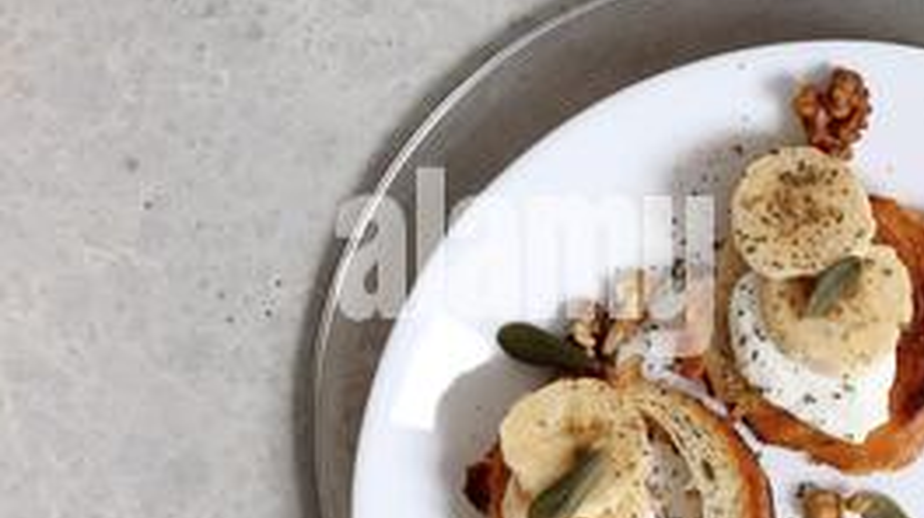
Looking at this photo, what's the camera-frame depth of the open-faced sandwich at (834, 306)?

Around 64.8 centimetres.

